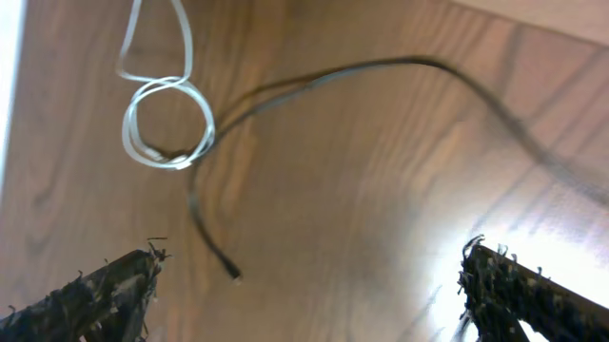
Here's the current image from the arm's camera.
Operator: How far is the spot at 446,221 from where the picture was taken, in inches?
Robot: Approximately 11.5 inches.
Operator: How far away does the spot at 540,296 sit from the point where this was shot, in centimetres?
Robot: Approximately 6.5 centimetres.
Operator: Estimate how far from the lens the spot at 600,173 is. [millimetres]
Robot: Estimated at 255 millimetres.
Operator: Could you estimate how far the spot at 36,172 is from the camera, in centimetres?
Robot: Maybe 42.1 centimetres.
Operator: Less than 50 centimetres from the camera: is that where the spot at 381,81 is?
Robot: yep
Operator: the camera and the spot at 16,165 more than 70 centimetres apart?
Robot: nope
